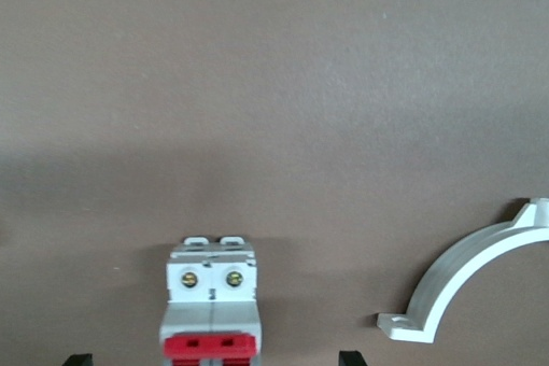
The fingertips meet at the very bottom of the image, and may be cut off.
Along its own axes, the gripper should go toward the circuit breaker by 0.001 m left and 0.014 m up.
